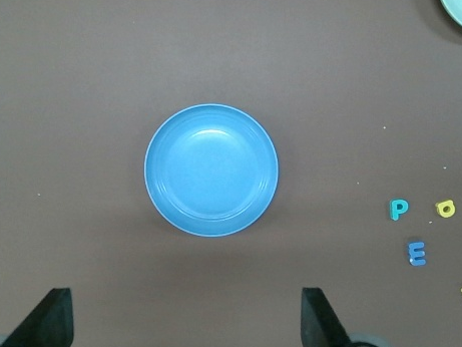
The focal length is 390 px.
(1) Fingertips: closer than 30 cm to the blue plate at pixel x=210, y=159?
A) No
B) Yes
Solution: A
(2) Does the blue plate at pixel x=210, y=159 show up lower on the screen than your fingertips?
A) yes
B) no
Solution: B
